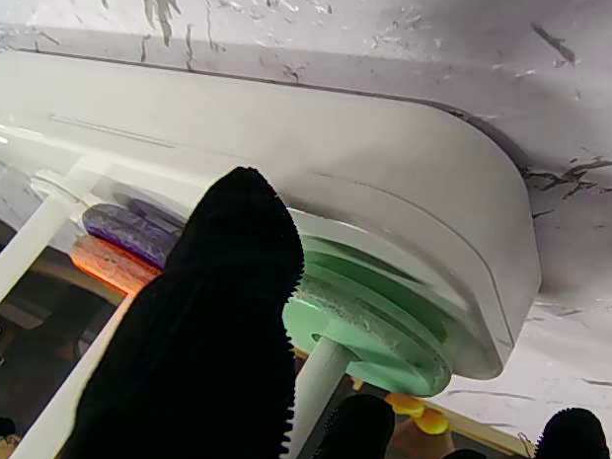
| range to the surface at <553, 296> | 156 mm |
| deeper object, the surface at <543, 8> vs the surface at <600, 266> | the surface at <600, 266> |
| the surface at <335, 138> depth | 118 mm |
